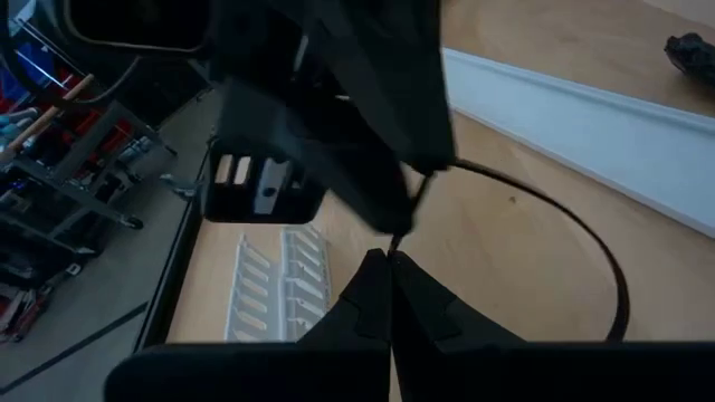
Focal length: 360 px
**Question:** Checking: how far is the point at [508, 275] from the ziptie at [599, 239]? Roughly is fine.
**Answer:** 5 cm

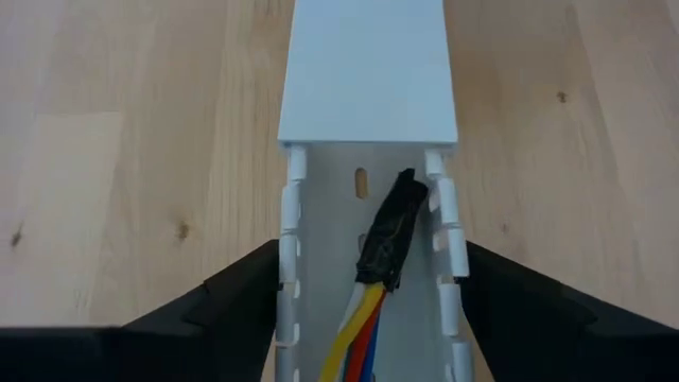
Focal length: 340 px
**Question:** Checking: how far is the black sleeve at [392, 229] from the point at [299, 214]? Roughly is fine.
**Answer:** 3 cm

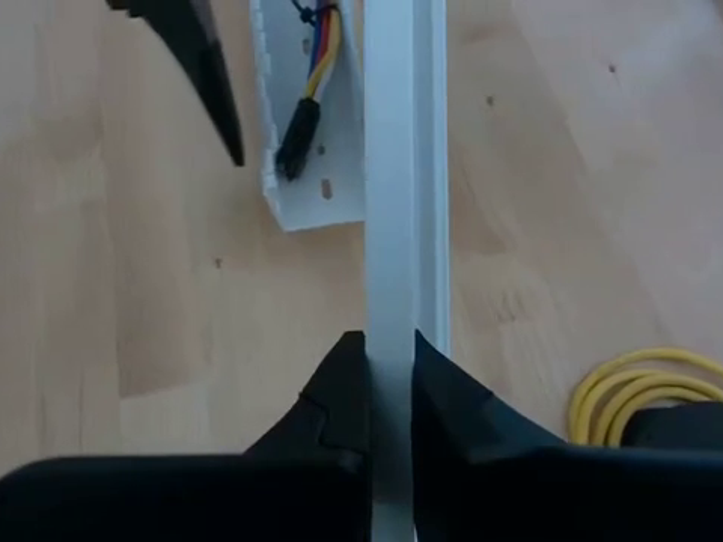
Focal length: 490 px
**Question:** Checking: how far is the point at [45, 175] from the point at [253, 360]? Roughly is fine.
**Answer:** 17 cm

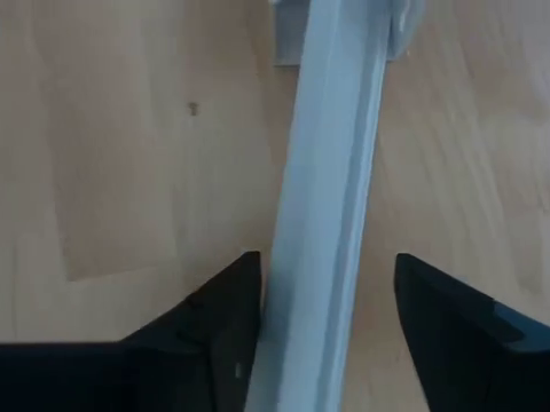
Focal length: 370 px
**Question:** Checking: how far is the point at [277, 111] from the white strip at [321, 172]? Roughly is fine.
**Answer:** 6 cm

